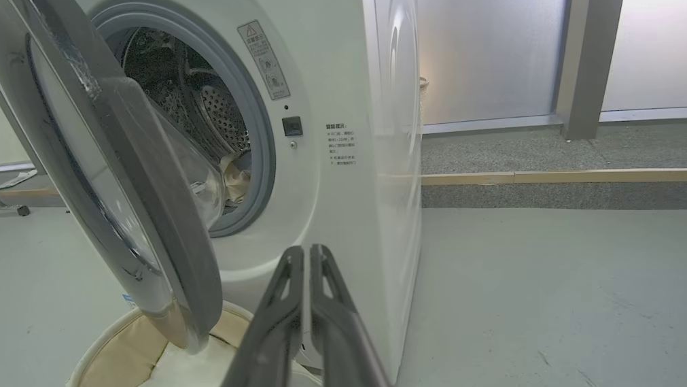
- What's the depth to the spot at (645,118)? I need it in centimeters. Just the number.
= 117.7
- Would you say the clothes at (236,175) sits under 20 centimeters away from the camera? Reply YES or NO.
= NO.
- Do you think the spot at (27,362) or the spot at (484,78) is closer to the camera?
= spot at (27,362)
